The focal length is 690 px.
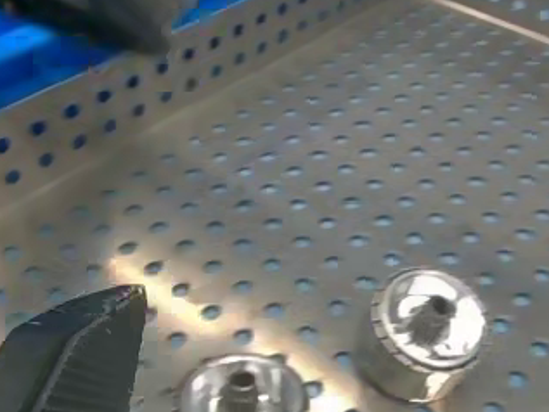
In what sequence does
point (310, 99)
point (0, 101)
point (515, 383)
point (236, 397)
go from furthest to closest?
point (310, 99) → point (0, 101) → point (515, 383) → point (236, 397)

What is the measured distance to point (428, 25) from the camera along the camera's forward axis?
41.6cm

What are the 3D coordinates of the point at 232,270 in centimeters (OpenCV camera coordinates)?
(-1.6, 2.5, 26.7)

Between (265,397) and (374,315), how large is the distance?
45 mm

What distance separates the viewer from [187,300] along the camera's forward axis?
25.6 cm

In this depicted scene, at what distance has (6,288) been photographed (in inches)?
10.25

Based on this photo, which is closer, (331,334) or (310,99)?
(331,334)

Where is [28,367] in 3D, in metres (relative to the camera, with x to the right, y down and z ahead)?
(-0.026, 0.017, 0.072)

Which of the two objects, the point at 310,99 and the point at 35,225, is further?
the point at 310,99

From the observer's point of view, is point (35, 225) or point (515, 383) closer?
point (515, 383)

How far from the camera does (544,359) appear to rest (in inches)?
9.24

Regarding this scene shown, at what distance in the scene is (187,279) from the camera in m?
0.26

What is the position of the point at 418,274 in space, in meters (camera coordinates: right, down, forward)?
(0.048, 0.023, 0.224)

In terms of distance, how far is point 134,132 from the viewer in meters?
0.33

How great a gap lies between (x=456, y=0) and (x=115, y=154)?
0.810ft

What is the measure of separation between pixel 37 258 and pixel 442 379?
0.531 feet

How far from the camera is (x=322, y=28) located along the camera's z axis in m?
0.41

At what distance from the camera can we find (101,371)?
83 mm

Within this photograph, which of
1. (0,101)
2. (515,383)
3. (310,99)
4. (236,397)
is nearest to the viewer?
(236,397)

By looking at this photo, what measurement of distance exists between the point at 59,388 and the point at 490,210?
254 millimetres

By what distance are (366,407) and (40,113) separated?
0.18 meters

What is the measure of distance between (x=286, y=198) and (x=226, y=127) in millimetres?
61

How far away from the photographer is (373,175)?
1.025ft
